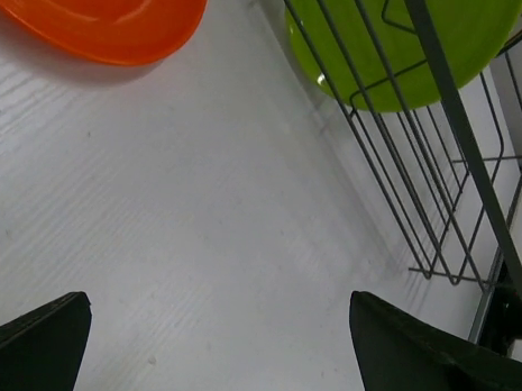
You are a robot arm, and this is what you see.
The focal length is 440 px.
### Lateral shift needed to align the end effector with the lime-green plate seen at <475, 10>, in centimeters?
16 cm to the right or so.

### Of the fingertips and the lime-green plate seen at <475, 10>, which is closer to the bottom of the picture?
The fingertips are nearer the bottom of the picture than the lime-green plate seen at <475, 10>.

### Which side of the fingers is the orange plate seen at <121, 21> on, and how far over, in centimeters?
Close to 5 cm to the left.

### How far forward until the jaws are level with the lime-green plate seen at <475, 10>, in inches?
Around 9 in to go.

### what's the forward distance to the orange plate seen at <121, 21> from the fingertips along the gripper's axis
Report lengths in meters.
I'd say 0.16 m.

